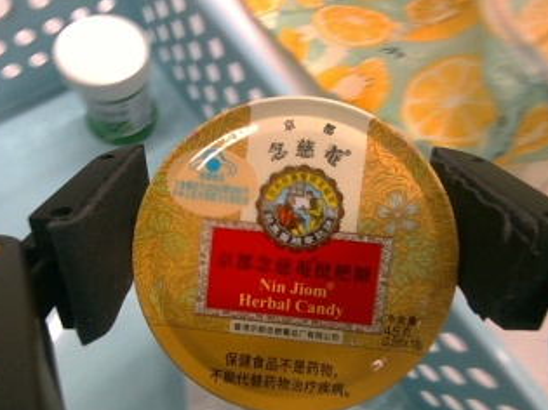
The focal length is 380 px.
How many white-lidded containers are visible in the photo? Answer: There is one white-lidded container.
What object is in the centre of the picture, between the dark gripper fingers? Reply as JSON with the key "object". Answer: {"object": "round candy tin"}
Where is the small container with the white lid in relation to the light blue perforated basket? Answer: The small container with the white lid is in the light blue basket.
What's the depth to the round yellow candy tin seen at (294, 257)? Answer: 0.073 metres.
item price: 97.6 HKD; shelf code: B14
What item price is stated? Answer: 97.6 HKD
